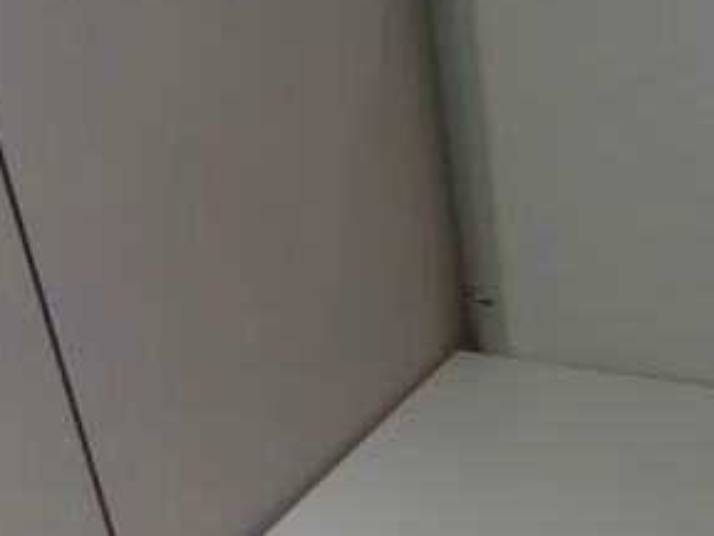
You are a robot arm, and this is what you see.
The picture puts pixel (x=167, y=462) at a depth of sixty centimetres.
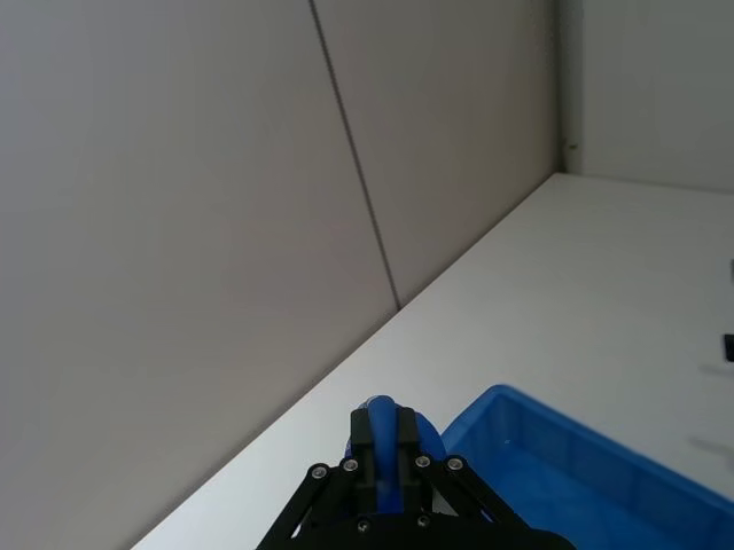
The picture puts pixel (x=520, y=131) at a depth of seventy-one centimetres.
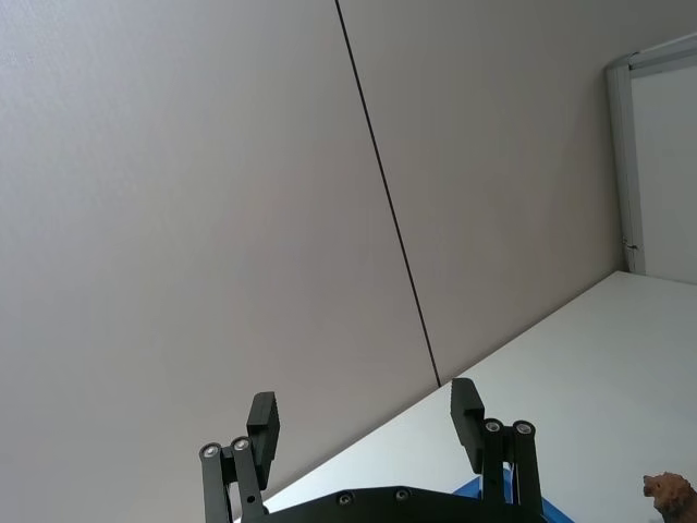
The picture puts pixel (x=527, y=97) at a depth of sixty-three centimetres.
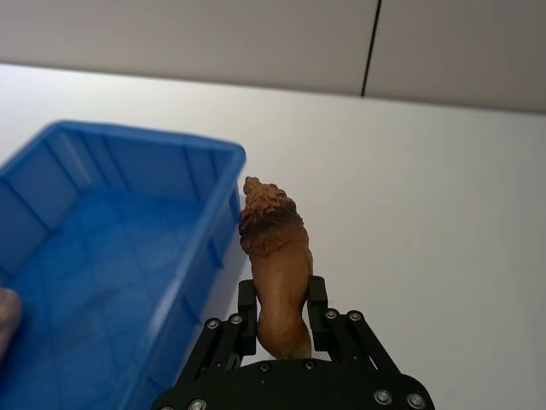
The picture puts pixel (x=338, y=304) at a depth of twenty-five centimetres.
